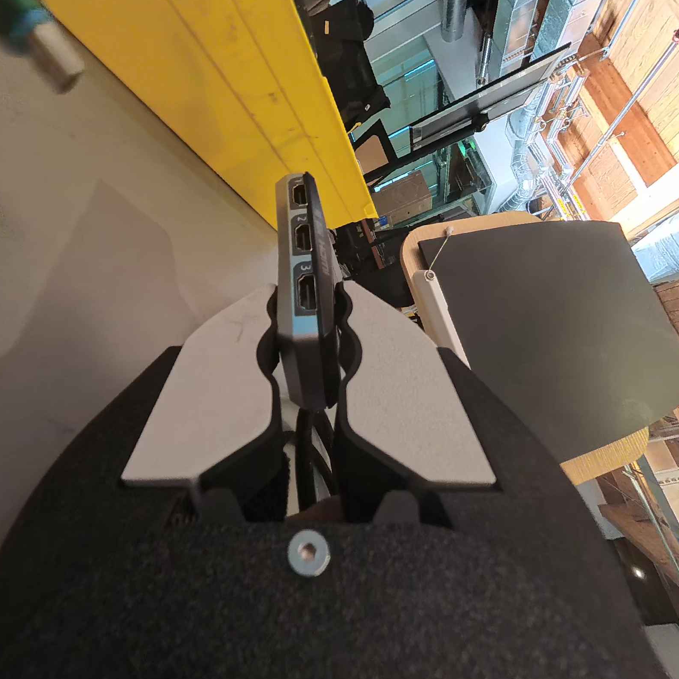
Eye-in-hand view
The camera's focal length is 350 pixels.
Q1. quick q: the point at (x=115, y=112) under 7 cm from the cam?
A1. no

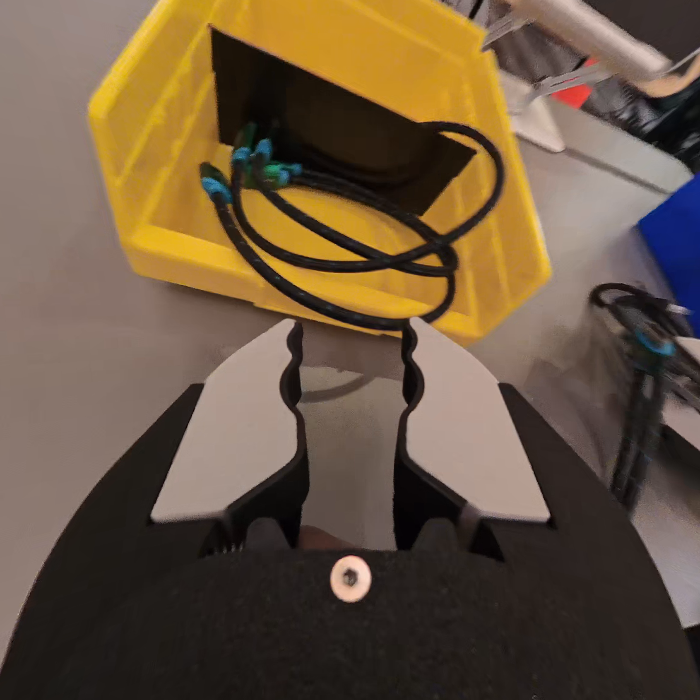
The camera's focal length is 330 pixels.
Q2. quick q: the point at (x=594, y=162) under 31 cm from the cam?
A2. no

